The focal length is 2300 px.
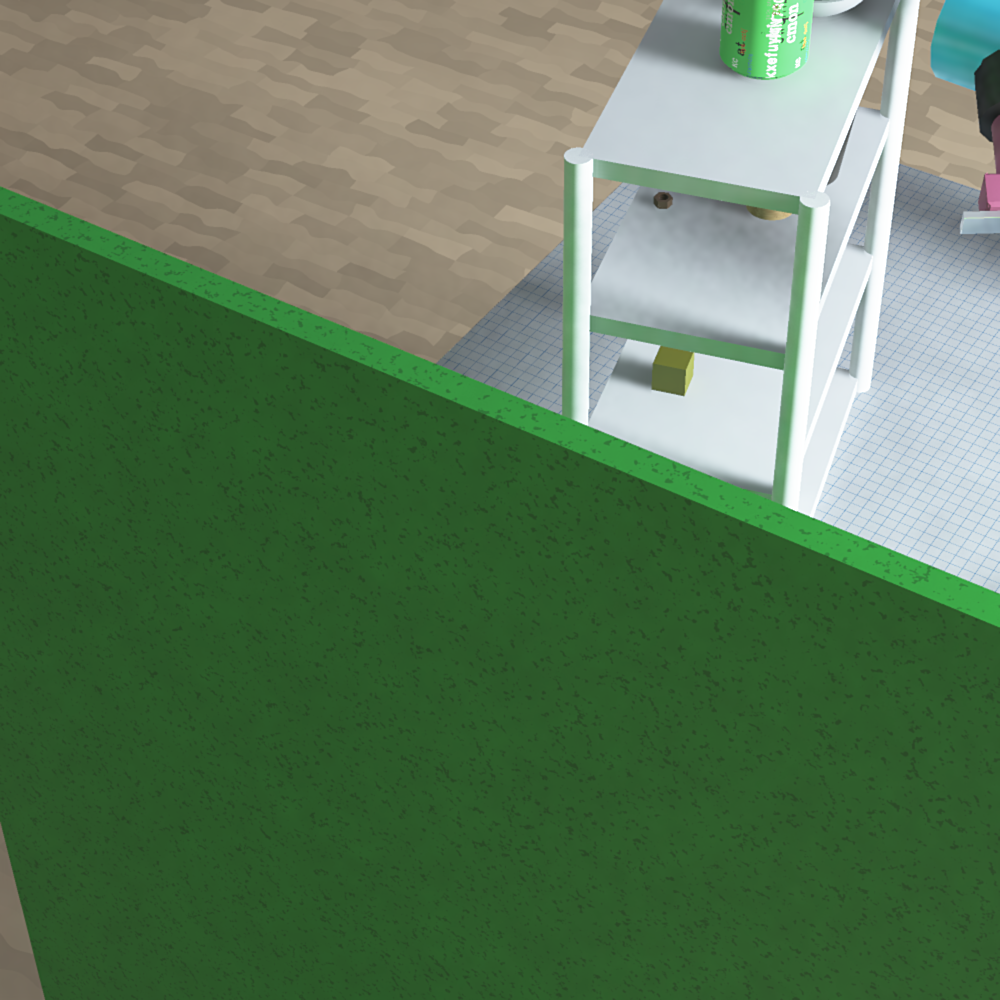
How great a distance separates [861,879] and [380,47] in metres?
2.864

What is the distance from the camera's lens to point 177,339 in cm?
126.4

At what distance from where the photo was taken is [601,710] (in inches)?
49.22

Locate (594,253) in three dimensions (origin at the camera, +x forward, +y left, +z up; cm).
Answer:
(220.1, -9.1, 23.6)

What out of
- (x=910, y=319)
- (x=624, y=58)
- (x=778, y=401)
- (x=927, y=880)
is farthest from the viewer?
(x=624, y=58)

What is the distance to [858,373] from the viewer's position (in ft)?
6.668

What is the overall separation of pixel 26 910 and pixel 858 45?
0.933 meters

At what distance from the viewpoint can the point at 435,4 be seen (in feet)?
13.055

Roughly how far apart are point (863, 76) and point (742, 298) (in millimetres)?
180

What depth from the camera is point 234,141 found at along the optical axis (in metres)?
3.680

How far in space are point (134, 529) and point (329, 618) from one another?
14.7 centimetres

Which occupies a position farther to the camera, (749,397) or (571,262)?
(749,397)

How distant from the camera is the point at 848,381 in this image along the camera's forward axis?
6.674 ft

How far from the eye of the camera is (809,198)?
153.9 cm

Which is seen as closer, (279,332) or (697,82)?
(279,332)

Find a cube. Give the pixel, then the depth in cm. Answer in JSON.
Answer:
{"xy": [672, 370], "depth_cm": 179.8}

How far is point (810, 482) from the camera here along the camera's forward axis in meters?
1.938

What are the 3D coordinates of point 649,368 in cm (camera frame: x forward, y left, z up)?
(183.7, -12.0, 10.5)
